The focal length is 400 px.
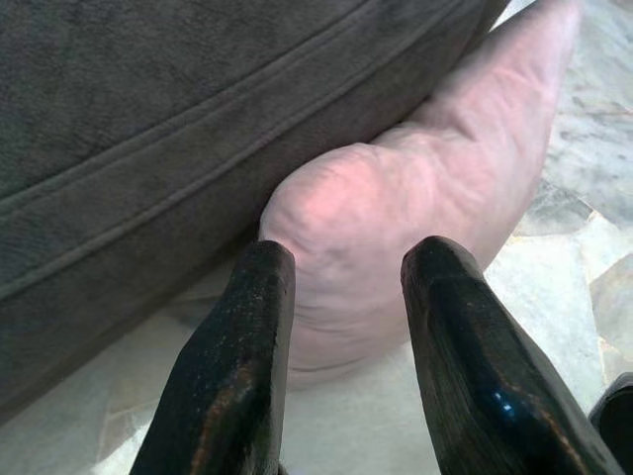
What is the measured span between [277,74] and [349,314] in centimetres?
17.1

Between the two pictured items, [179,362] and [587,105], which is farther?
[587,105]

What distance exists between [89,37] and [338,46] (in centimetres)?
12.4

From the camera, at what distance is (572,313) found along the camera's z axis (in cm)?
66.3

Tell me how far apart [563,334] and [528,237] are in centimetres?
16.9

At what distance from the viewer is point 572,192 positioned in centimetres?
77.2

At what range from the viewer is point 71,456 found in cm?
45.4

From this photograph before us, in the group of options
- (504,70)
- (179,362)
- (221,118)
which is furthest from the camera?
(504,70)

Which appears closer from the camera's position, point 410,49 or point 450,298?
point 450,298

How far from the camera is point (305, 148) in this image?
262 millimetres

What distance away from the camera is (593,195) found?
78.3cm

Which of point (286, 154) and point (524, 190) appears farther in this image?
point (524, 190)

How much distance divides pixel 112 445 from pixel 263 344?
52.1 cm

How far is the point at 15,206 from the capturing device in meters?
0.160

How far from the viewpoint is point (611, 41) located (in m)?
1.002

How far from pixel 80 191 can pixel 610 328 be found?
79.6 centimetres

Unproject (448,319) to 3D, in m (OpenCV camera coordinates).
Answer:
(0.022, 0.015, 0.067)

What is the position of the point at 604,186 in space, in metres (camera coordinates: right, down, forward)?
(0.576, -0.088, 0.799)

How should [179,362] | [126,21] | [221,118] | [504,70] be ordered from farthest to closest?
1. [504,70]
2. [221,118]
3. [126,21]
4. [179,362]

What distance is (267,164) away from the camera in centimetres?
24.6

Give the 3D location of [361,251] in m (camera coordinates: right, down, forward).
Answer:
(0.028, 0.013, 0.260)

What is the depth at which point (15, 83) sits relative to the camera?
145 millimetres

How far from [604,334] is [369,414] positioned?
439 mm
